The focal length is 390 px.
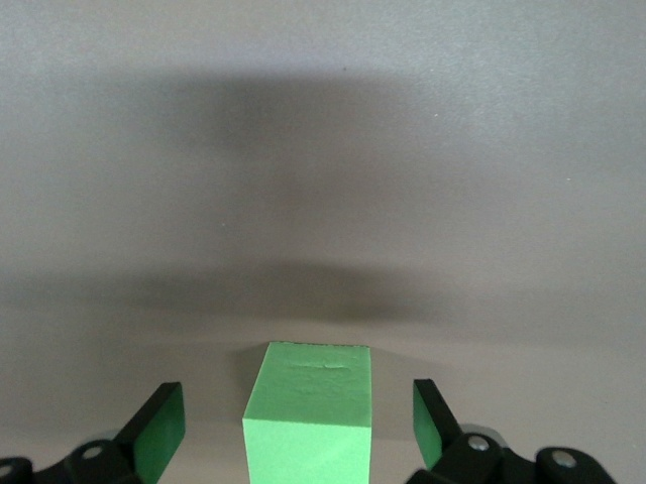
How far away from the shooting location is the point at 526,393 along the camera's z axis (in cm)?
22.9

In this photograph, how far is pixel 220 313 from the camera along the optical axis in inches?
8.95

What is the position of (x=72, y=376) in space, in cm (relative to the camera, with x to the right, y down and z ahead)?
(-16.8, 8.8, 25.7)

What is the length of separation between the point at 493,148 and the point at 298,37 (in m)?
0.101

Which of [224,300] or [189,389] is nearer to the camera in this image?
[224,300]

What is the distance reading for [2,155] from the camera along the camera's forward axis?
20.3 centimetres

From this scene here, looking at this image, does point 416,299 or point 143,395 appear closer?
point 416,299

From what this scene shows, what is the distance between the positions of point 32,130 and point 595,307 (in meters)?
0.305

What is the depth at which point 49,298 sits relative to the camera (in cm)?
23.5

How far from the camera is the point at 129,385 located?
0.837 ft

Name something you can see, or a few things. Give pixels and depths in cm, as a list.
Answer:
- green block (311, 408): 18.9 cm

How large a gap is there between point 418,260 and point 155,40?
163 mm

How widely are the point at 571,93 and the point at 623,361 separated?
15.1 cm

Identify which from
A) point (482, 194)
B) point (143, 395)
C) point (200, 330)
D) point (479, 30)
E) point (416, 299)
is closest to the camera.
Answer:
point (479, 30)

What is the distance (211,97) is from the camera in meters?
0.182

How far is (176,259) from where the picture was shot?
0.710 feet

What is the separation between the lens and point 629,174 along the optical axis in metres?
0.178

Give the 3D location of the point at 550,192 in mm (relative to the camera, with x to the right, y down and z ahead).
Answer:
(107, -24, 184)
